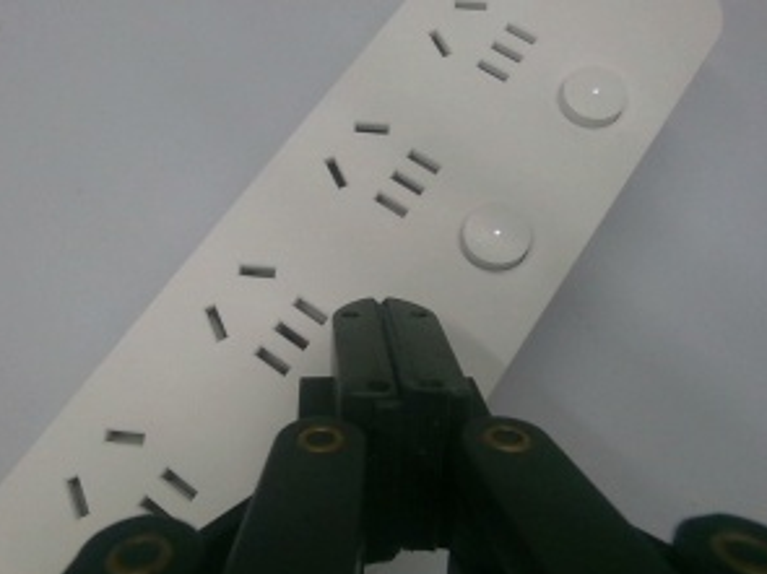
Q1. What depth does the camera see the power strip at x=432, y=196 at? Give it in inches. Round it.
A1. 5

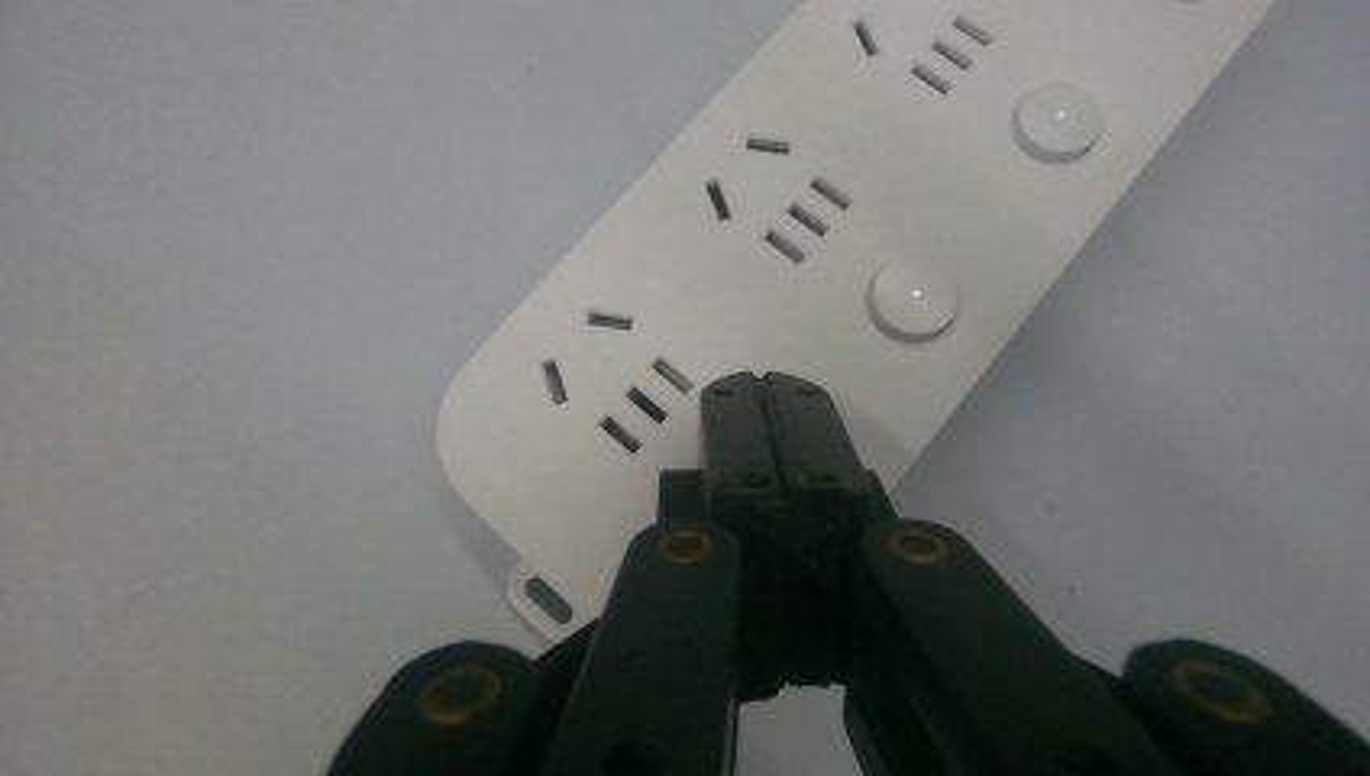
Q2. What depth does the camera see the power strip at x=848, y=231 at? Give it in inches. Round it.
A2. 5

